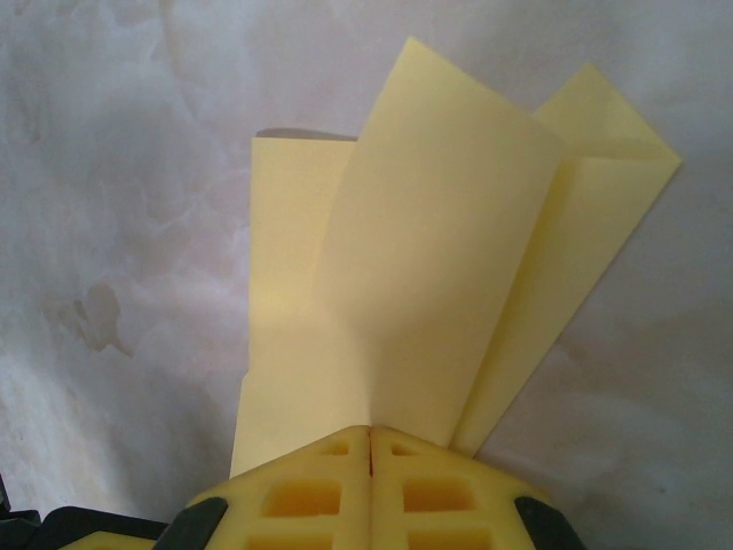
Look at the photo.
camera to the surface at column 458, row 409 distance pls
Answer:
7.9 centimeters
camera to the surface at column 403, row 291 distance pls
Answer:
8.1 centimeters
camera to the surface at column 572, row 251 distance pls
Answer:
6.4 centimeters
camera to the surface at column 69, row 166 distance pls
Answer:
16.1 centimeters
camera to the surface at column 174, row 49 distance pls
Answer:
11.3 centimeters
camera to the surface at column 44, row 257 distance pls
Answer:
19.0 centimeters
